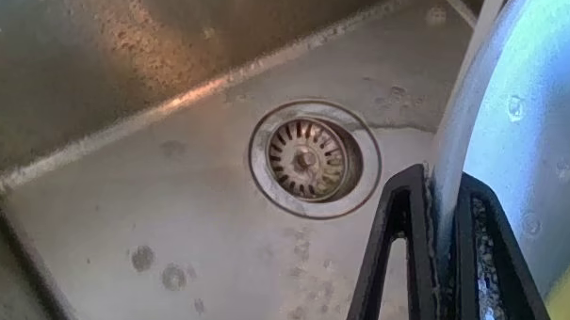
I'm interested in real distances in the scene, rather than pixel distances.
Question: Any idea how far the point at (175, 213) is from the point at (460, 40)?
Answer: Around 32.9 centimetres.

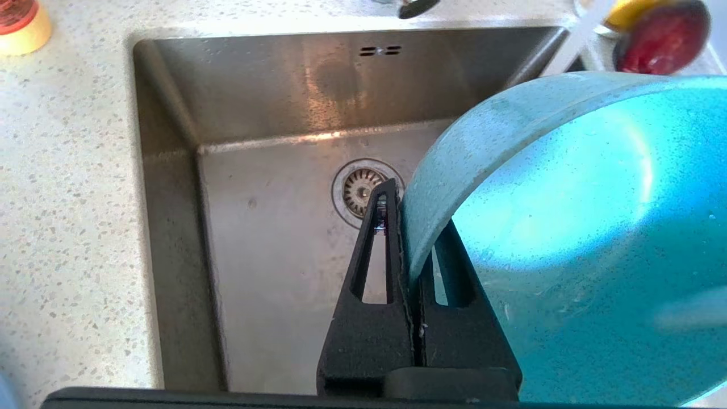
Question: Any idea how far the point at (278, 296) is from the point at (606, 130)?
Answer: Around 44.0 centimetres.

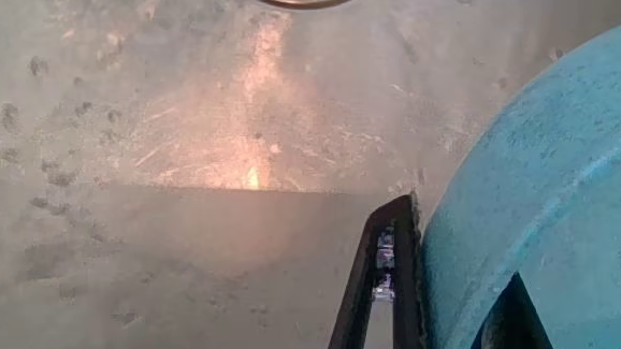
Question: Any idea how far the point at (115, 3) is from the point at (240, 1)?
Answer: Around 5.4 centimetres.

